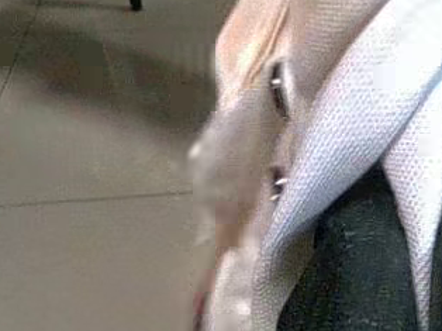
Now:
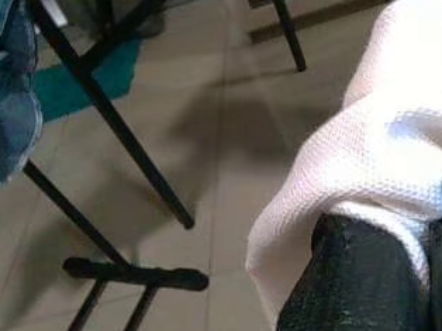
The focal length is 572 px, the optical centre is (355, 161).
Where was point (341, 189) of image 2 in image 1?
moved
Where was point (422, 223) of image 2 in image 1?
moved
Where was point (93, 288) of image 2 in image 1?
out of view
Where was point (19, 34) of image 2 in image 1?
out of view
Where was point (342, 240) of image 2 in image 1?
on the gripper
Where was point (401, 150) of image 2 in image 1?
moved
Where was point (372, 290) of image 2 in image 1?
on the gripper
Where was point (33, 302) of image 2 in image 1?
out of view
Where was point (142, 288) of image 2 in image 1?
out of view
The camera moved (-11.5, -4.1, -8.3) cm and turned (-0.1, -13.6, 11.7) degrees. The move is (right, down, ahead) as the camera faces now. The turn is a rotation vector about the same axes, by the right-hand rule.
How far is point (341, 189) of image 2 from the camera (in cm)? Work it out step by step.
Match in image 1: it moved, so can't triangulate
Depth ≈ 7.4 cm
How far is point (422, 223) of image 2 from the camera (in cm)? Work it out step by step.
Match in image 1: it moved, so can't triangulate
Depth ≈ 7.4 cm
